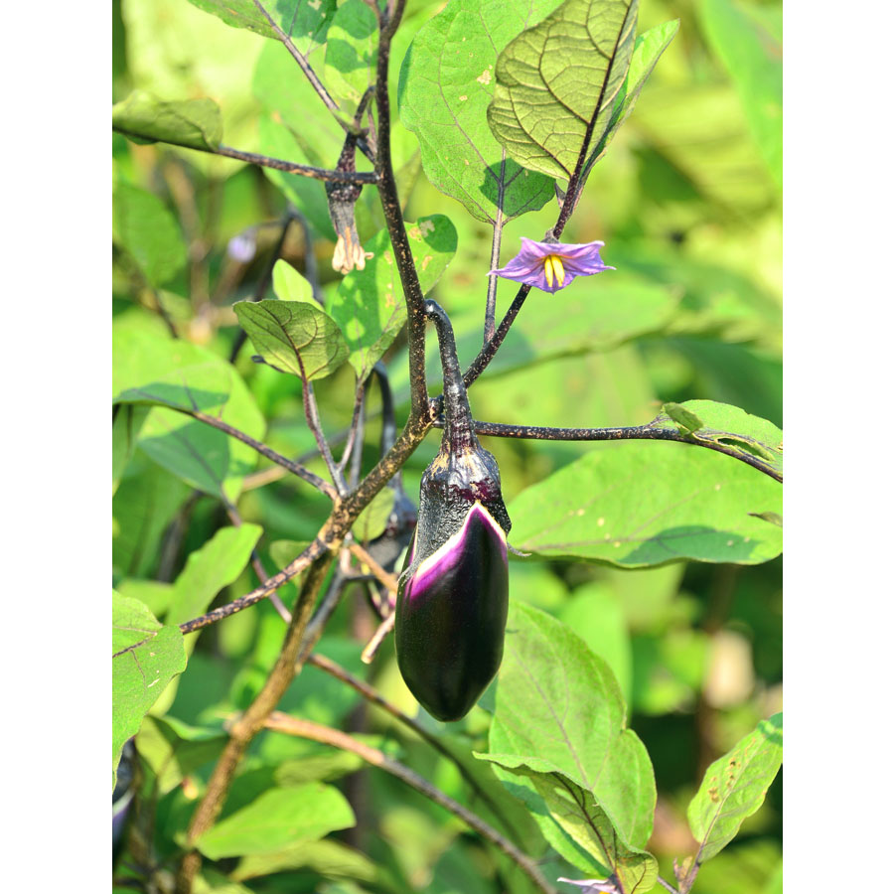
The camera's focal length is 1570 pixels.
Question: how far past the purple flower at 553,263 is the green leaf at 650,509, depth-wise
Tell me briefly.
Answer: 20.1 cm more distance.

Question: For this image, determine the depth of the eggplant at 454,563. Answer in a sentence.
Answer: That's 51.0 cm.

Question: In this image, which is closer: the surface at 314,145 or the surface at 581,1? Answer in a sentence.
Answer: That's the surface at 581,1.

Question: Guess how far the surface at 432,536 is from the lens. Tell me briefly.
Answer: 51.8 cm, roughly.

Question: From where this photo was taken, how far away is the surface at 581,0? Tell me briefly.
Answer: 48.1 cm.

